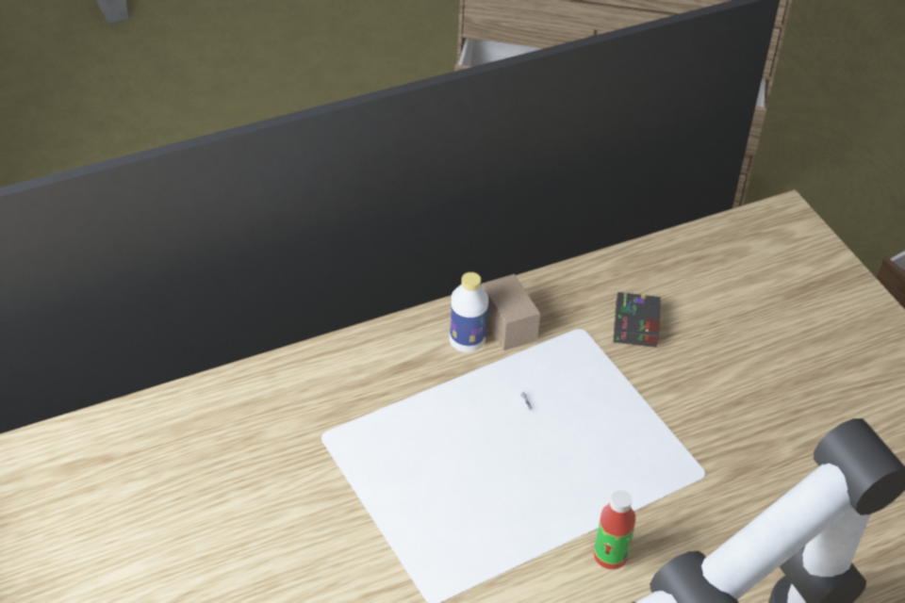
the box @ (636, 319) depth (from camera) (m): 2.56
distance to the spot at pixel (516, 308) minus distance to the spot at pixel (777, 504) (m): 0.57
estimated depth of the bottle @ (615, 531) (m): 2.18
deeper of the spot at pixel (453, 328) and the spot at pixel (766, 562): spot at pixel (453, 328)
